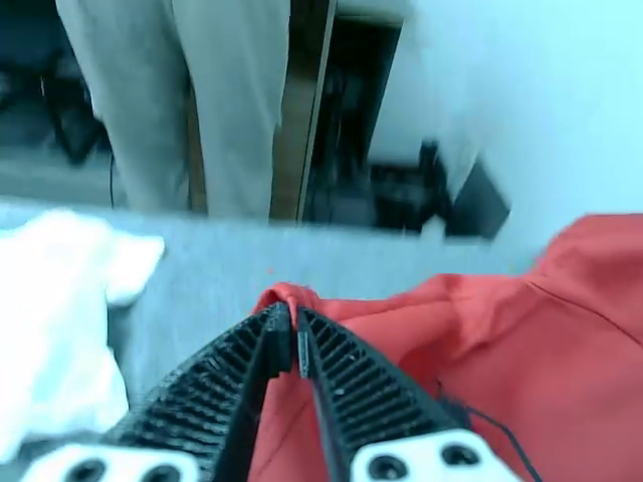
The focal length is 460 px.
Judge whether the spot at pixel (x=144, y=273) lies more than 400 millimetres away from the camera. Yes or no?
yes
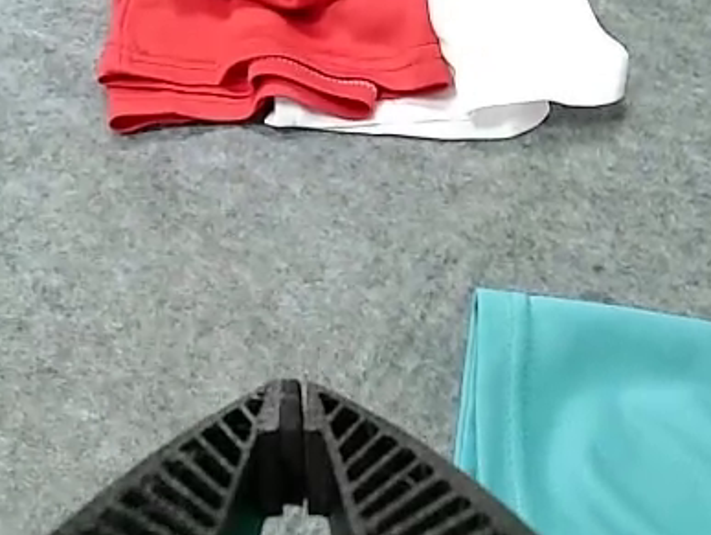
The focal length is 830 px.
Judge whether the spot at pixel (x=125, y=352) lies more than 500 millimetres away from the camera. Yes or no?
no
